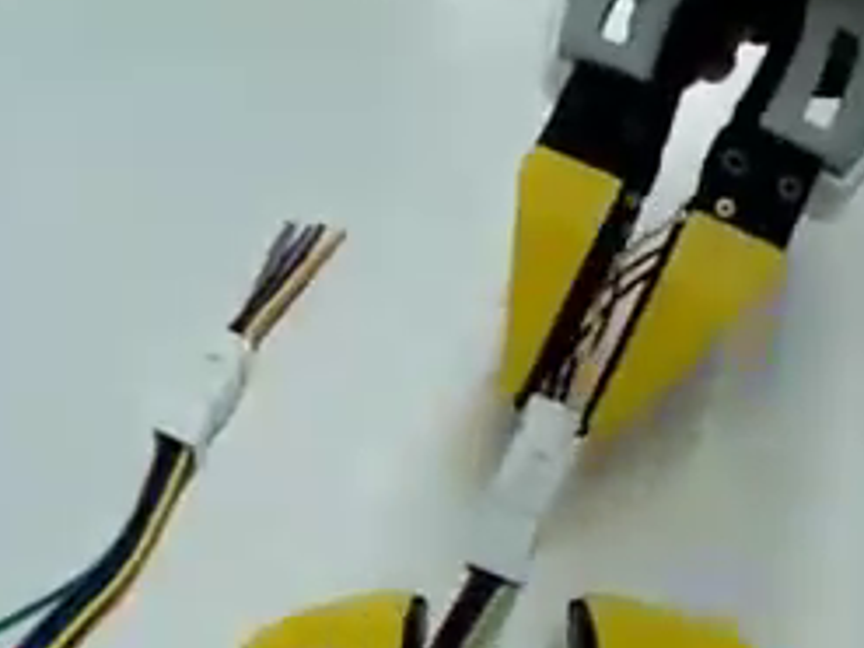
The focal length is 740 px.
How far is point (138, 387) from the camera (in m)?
0.164
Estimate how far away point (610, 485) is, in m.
0.168
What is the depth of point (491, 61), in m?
0.371
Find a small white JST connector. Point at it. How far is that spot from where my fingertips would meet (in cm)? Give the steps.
Where the fingertips would meet: at (492, 539), depth ≈ 12.4 cm
Small white JST connector: at (540, 453), depth ≈ 13.4 cm
Forward = object depth − fingertip depth = 13.4 − 12.4 = 1.0 cm
Right of the fingertips ≈ 0.9 cm
Down from the fingertips ≈ -1.3 cm
Distance = √(forward² + right² + down²) = √(1.0² + 0.9² + (-1.3)²) = 1.9 cm
